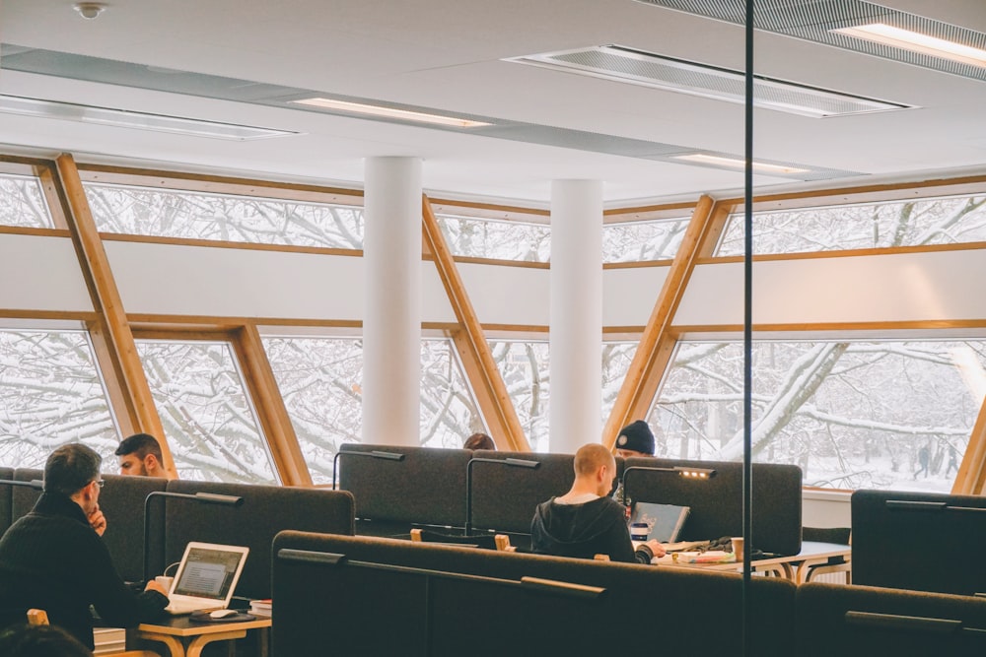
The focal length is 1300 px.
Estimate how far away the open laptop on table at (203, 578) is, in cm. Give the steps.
Edges: (166, 609), (248, 547)
Real span ~ 39.1 cm
Apparent span = sqrt((248 - 166)**2 + (609 - 547)**2) = 103 px
Distance from the camera = focal length * real span / apparent span = 1300 * 39.1 / 103 = 493.5 cm
